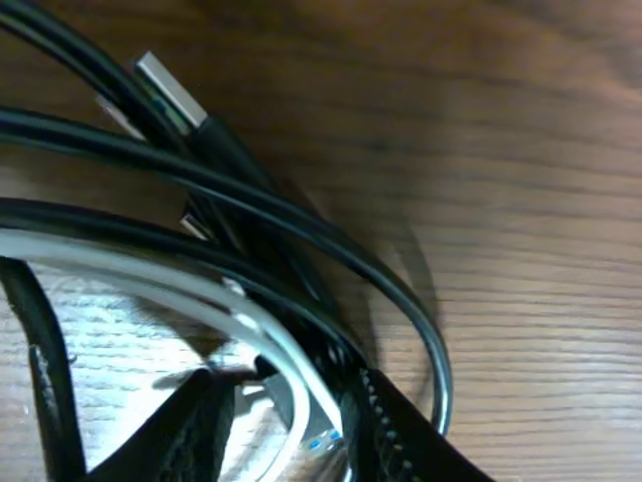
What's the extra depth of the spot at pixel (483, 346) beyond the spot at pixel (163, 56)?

4.8 centimeters.

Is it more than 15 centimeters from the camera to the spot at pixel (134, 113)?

Nope.

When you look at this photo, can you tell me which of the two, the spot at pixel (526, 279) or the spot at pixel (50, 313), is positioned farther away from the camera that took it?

The spot at pixel (526, 279).

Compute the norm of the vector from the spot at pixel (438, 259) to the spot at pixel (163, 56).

7.2 centimeters.

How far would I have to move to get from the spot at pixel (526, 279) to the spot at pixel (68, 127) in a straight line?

10.6 centimeters.

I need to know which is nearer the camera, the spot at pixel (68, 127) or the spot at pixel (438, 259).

The spot at pixel (68, 127).

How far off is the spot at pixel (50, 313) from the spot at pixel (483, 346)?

10.5 centimeters.

